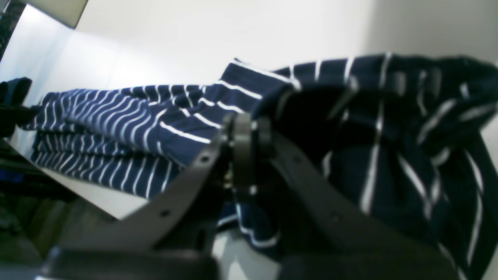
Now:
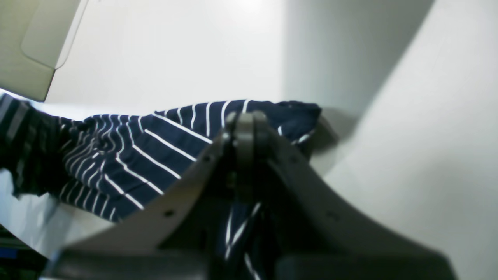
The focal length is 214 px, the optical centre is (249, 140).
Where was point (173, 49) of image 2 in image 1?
out of view
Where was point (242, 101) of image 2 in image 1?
[315, 64]
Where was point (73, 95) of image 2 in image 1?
[109, 25]
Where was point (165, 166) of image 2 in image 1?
[211, 119]
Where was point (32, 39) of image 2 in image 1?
out of view
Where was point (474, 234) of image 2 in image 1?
out of view
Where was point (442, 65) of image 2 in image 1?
out of view
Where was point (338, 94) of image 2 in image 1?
hidden
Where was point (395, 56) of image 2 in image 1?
out of view
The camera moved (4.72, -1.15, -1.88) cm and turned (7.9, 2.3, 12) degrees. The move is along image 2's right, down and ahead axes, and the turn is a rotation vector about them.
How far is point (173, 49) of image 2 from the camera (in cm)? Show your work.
Same point in image 1: out of view, so can't triangulate
Estimated depth: about 34.3 cm
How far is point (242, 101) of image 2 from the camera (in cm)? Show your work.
Same point in image 1: (315, 64)
Lens distortion: small
With the camera's turn undone = (315, 64) rotated by (-7.9, -2.3, -12) degrees = (290, 86)
Parallax in x = 290 - 242 = 48 px
Pixels from centre = 290 - 249 = 41 px
Depth = (focal length * move right - pixels from centre * move ahead) / parallax = (214 * 4.72 - 41 * (-1.88)) / 48 = (1010.08 - (-77.08)) / 48 = 1087.16 / 48 = 22.6 cm
